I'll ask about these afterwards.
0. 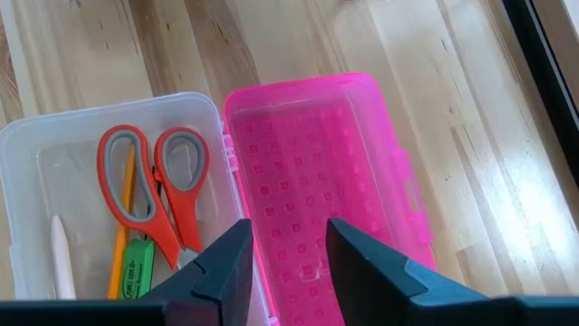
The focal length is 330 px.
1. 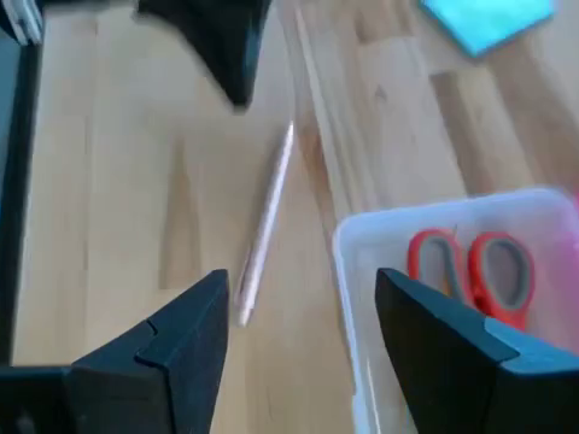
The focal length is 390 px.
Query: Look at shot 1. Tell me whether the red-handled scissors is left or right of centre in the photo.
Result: right
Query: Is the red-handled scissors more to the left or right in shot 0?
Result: left
